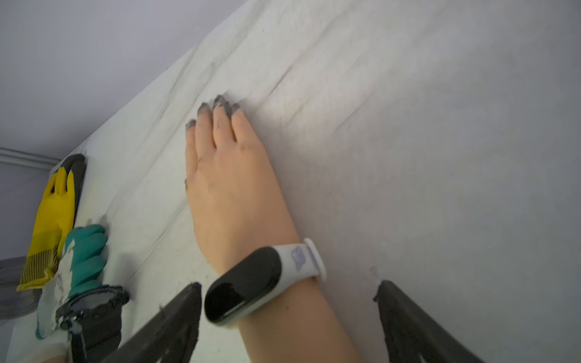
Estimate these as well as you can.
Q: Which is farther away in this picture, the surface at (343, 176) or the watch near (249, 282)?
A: The surface at (343, 176) is farther.
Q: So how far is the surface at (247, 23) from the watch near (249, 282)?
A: Looks like 23.1 cm.
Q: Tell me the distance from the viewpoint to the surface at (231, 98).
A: It's about 20.3 cm away.
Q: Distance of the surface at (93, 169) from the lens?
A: 38.8 cm, roughly.
